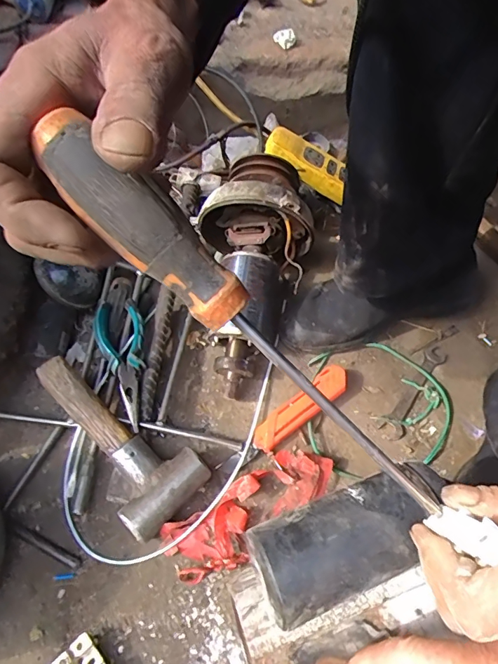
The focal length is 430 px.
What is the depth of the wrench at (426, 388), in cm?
51.2
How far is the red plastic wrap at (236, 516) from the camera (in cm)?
42.3
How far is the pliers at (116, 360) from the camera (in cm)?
47.5
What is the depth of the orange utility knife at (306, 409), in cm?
48.7
